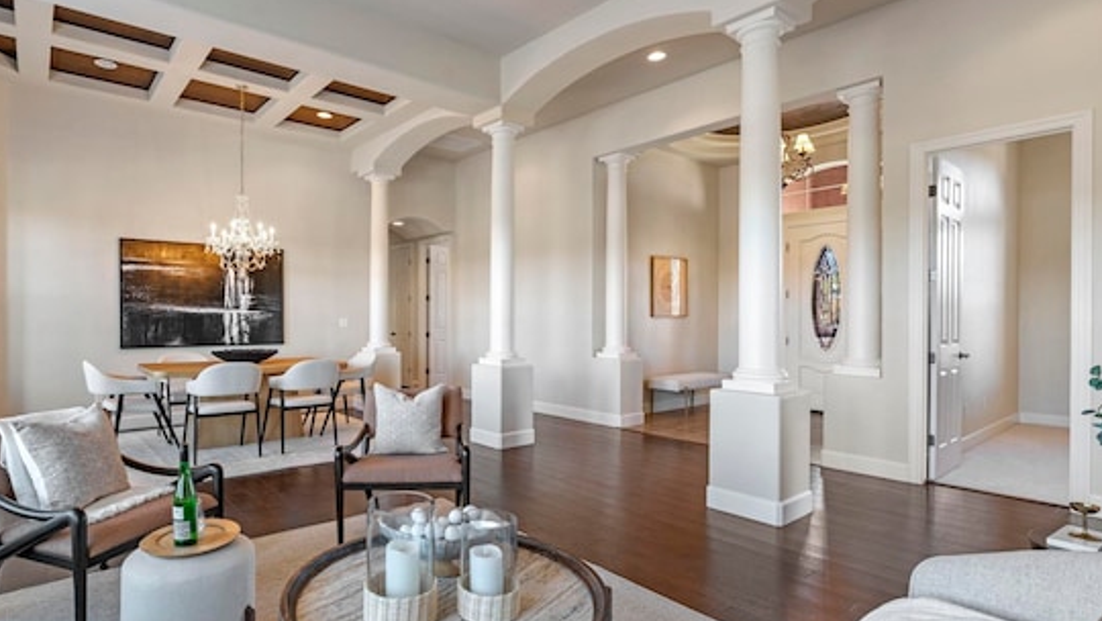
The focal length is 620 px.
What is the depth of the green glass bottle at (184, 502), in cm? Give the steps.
Edges: (185, 445), (185, 546)
Actual size ≈ 35.2 cm
Size in the image = 546 - 445 = 101 px
Distance from the camera = focal length * actual size / size in the image = 620 * 35.2 / 101 = 216.1 cm
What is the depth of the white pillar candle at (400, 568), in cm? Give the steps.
Edges: (403, 539), (403, 597)
Actual size ≈ 15.7 cm
Size in the image = 597 - 539 = 58 px
Distance from the camera = focal length * actual size / size in the image = 620 * 15.7 / 58 = 167.8 cm
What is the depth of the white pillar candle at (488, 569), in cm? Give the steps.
Edges: (486, 543), (486, 596)
Actual size ≈ 14.5 cm
Size in the image = 596 - 543 = 53 px
Distance from the camera = focal length * actual size / size in the image = 620 * 14.5 / 53 = 169.6 cm
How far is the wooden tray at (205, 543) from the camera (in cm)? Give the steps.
Edges: (137, 549), (240, 527)
Actual size ≈ 36.7 cm
Size in the image = sqrt((240 - 137)^2 + (549 - 527)^2) = 105 px
Distance from the camera = focal length * actual size / size in the image = 620 * 36.7 / 105 = 216.7 cm
